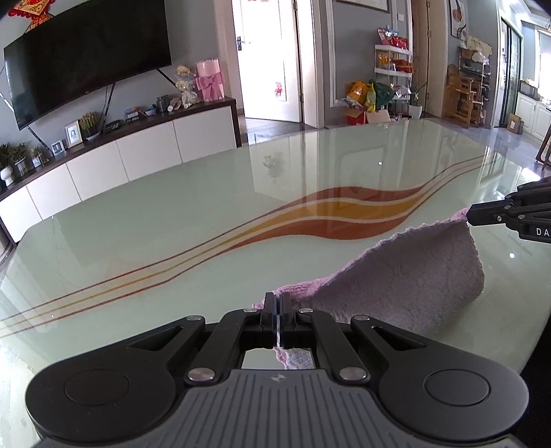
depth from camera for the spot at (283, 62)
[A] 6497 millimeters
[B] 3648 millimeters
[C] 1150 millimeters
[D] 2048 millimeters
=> D
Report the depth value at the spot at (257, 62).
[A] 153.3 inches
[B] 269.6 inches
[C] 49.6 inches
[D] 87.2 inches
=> D
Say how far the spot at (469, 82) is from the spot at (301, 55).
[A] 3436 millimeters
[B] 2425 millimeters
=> B
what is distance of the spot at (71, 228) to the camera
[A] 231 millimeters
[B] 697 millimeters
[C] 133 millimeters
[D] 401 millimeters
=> D
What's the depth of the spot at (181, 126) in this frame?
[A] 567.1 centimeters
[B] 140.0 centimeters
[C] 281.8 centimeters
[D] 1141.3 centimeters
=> B
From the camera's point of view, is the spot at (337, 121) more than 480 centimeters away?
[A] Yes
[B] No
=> B
